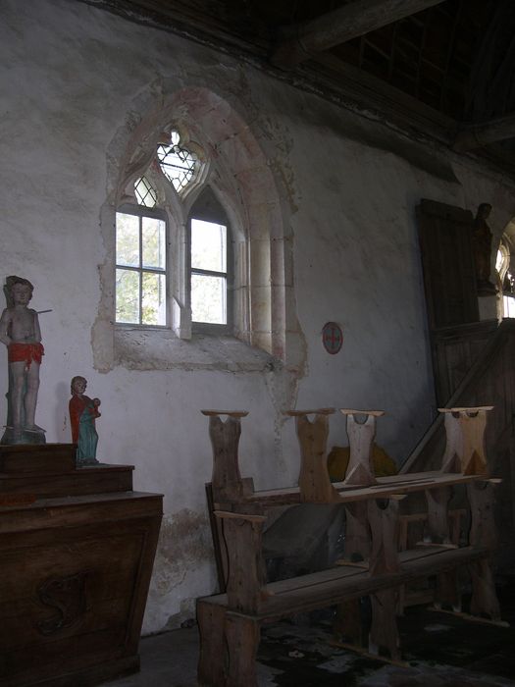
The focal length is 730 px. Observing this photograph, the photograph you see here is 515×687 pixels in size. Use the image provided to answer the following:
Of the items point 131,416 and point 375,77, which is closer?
point 131,416

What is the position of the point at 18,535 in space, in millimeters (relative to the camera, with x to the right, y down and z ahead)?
(-1246, 998, 3801)

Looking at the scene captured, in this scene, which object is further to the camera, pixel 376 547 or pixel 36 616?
pixel 376 547

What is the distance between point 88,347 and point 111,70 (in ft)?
7.26

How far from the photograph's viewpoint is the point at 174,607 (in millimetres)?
5594

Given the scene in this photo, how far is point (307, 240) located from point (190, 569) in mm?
3276

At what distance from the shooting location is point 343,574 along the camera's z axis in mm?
4820

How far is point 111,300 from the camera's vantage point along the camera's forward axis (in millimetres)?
5520

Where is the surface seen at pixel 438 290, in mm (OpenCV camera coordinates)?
(2128, -616, 8562)

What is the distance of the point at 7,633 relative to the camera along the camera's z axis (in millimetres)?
3795

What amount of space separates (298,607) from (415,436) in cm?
413

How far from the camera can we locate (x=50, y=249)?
522 cm

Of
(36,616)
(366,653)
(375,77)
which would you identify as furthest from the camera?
(375,77)

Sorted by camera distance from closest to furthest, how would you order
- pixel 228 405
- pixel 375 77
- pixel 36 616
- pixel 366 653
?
pixel 36 616
pixel 366 653
pixel 228 405
pixel 375 77

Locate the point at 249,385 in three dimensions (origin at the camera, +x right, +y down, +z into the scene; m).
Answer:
(-0.07, 0.37, 6.45)

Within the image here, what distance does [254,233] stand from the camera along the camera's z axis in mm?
7051

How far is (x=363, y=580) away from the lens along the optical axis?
4676 mm

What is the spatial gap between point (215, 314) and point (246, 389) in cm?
86

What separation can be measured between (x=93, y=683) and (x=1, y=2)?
4549mm

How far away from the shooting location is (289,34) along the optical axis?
6895 mm

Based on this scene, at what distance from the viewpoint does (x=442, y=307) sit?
28.0ft

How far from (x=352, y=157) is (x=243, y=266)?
1.92 metres

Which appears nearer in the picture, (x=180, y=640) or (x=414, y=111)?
(x=180, y=640)
